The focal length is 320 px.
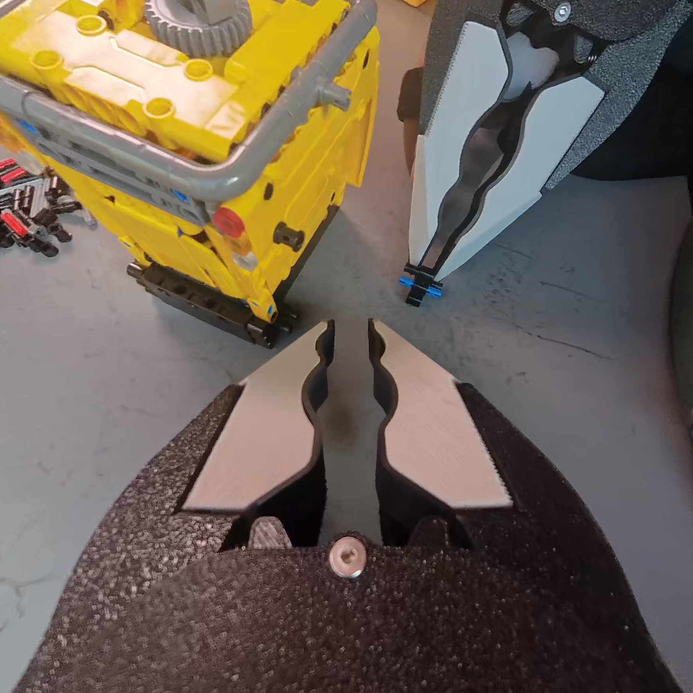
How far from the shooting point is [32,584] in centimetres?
12.9

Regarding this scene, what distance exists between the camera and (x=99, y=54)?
3.39 inches

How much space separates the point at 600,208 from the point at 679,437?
0.15 m

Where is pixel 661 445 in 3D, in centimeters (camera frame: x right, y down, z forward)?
(16.6, 5.2, 15.9)

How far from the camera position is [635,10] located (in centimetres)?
11.6

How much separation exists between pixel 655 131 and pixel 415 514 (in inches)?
12.13

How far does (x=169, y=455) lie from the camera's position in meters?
0.07

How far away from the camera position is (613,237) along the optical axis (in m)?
0.21

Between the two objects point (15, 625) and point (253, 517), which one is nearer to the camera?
point (253, 517)

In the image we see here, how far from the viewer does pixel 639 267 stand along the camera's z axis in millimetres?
199

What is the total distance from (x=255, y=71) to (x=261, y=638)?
4.81 inches

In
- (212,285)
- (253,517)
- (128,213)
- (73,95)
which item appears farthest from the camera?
(212,285)

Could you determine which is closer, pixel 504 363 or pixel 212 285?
pixel 212 285

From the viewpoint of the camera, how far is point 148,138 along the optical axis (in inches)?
3.40

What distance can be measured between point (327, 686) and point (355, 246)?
0.619 feet

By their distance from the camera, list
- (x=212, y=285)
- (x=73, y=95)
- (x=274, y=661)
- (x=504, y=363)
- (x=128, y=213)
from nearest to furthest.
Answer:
1. (x=274, y=661)
2. (x=73, y=95)
3. (x=128, y=213)
4. (x=212, y=285)
5. (x=504, y=363)

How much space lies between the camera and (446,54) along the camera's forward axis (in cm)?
13.4

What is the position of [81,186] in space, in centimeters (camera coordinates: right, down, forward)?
(-8.9, -5.4, 11.2)

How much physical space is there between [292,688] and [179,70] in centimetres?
12.9

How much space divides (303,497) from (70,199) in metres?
0.23

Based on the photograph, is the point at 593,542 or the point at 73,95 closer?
the point at 593,542

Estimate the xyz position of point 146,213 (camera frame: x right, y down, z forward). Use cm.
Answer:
(-6.7, -4.4, 11.0)

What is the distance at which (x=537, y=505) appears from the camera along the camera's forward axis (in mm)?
62
